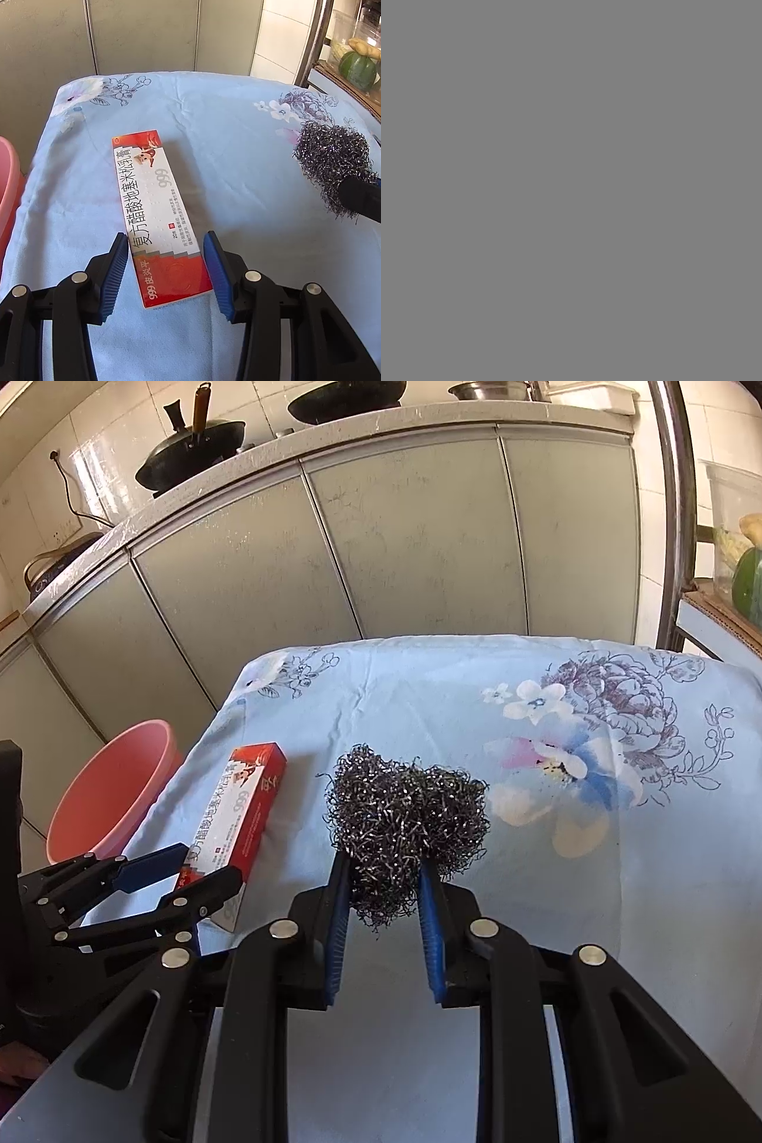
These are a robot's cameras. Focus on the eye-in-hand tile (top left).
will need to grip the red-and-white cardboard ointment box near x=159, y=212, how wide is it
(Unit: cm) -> 3.9 cm
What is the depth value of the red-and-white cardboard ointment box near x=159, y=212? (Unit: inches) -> Maybe 5.3 in.
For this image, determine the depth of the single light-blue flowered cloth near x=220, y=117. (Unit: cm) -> It's roughly 23.7 cm from the lens.
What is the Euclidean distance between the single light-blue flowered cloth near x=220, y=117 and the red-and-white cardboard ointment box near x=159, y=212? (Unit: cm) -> Just about 15.6 cm.
